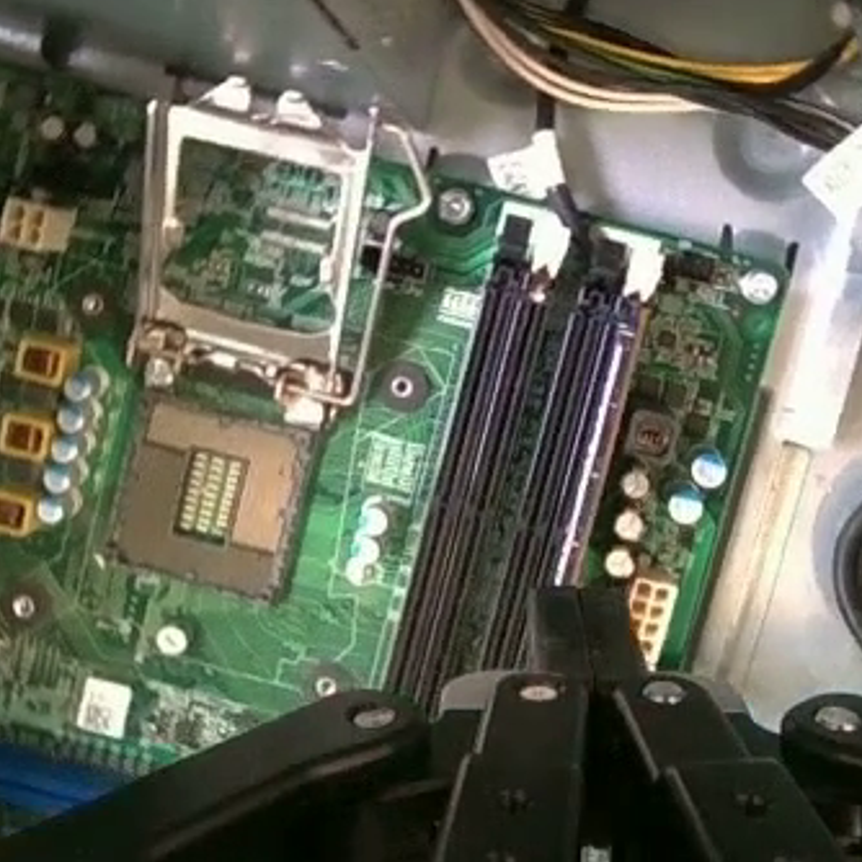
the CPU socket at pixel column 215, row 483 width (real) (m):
0.042
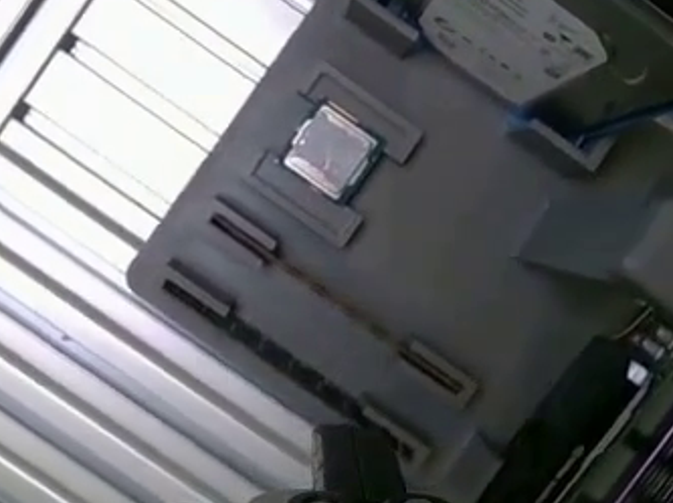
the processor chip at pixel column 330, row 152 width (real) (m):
0.035
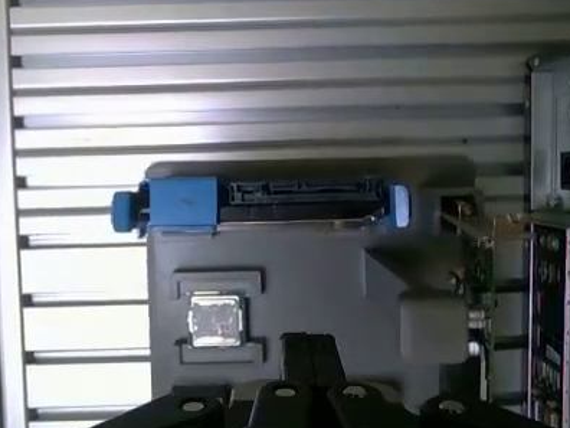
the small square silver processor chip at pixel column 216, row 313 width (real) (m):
0.034
